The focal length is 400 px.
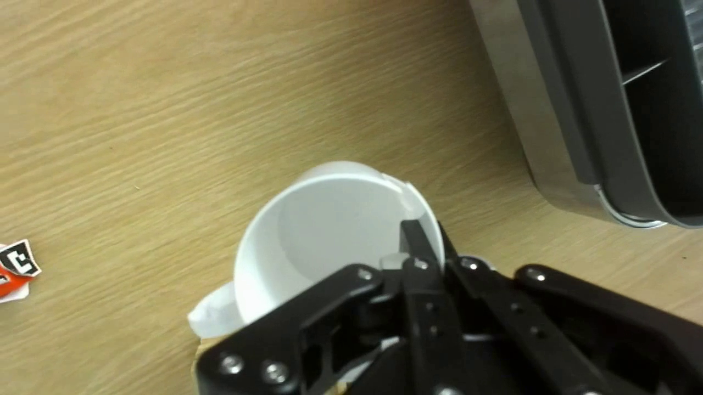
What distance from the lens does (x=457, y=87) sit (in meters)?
0.35

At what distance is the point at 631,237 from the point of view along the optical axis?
1.380 feet

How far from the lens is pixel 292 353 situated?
0.09 meters

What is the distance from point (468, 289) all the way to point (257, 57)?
0.27m

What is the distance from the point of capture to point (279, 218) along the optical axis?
0.19 m

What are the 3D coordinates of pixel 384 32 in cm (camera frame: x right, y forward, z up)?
(2.8, 33.3, 13.9)

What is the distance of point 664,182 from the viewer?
0.923ft

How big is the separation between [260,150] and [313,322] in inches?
9.81

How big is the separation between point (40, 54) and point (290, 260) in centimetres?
25.1

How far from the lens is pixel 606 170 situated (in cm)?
25.8

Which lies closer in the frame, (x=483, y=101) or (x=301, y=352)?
(x=301, y=352)

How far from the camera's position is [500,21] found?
28.0 centimetres

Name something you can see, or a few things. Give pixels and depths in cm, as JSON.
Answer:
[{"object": "mug", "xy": [335, 230], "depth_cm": 19.5}]

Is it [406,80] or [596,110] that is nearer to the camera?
[596,110]

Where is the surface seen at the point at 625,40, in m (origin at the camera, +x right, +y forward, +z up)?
(0.177, 0.260, 0.102)

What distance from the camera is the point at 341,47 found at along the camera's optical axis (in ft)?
1.08

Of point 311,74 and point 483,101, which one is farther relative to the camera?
point 483,101

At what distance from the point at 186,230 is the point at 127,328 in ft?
0.31
